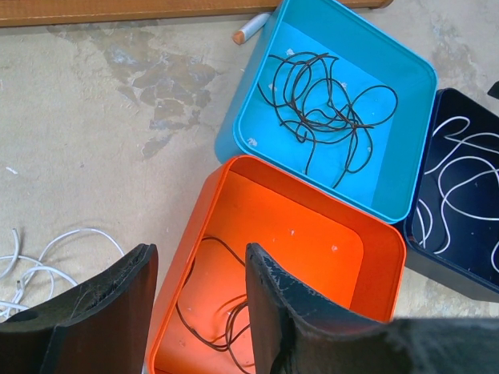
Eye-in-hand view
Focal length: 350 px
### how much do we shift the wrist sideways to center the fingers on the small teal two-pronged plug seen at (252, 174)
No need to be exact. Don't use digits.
small teal two-pronged plug not found

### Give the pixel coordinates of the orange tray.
(306, 246)

